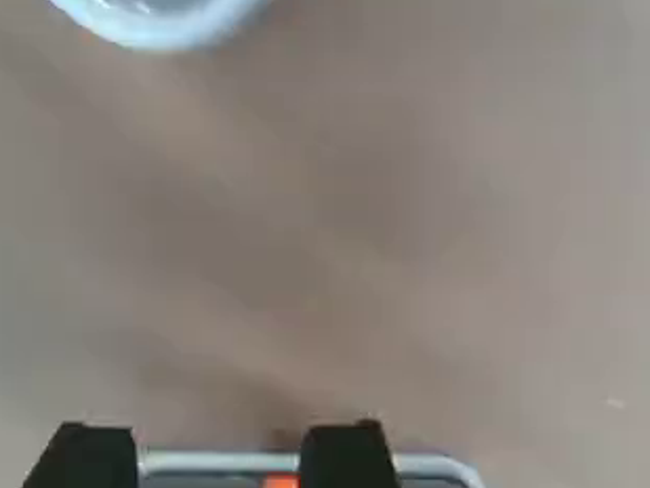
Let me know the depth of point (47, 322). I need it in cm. Somewhere near 27.0 cm.
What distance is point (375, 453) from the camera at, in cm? Maybe 13.1 cm.
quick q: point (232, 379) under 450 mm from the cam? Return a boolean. True
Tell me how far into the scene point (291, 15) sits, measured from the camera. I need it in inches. It's roughly 8.1 in from the lens.
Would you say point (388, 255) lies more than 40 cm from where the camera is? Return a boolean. False
